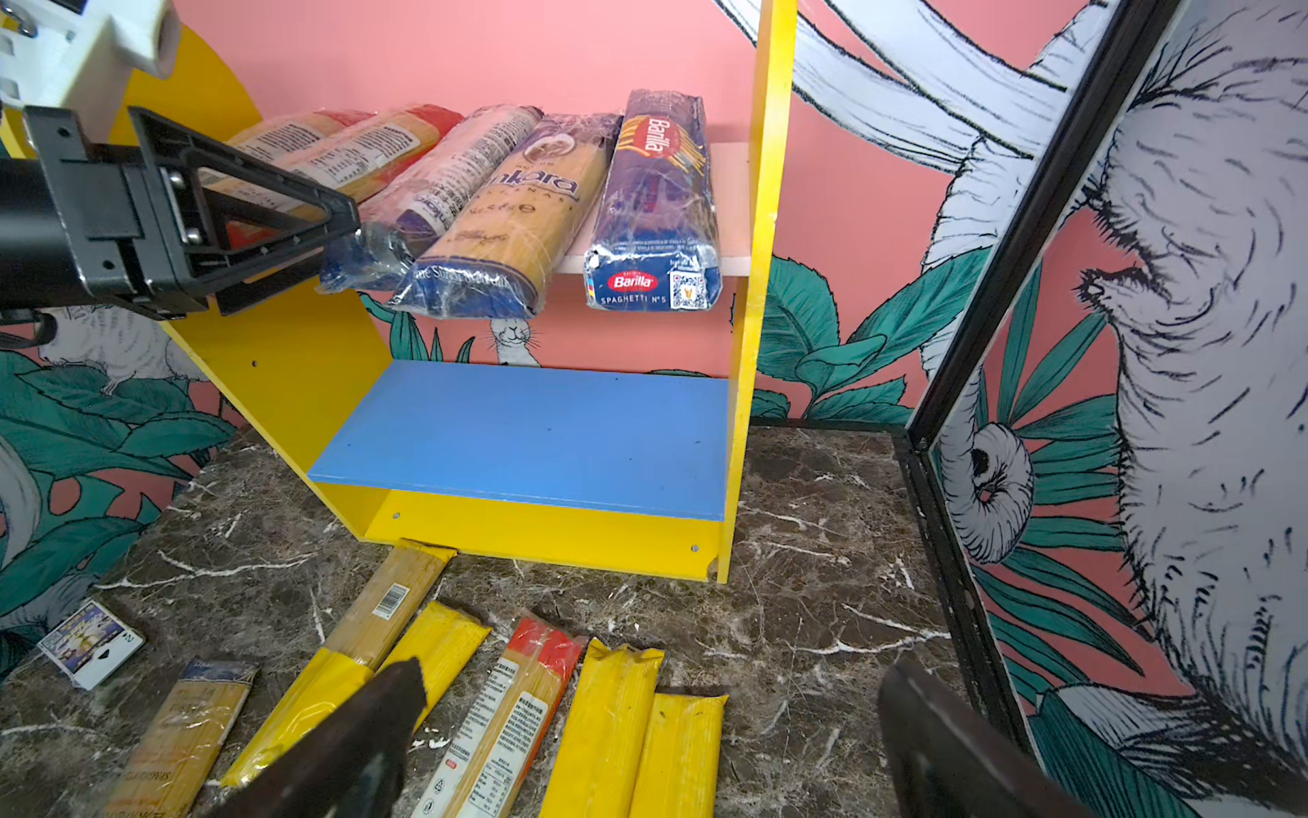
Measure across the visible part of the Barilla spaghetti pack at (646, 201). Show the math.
Actual size ≈ 6.3 cm
Opposite edges: (601, 201), (713, 201)
Apparent size = 713 − 601 = 112 px
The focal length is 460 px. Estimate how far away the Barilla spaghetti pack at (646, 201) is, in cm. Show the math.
Depth = focal length × actual size / apparent size = 460 × 6.3 / 112 = 25.9 cm
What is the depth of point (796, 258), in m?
0.60
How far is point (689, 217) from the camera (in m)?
0.24
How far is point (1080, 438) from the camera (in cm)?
45.5
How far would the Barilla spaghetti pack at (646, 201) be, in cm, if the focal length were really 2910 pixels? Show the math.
Depth = focal length × actual size / apparent size = 2910 × 6.3 / 112 = 163.7 cm
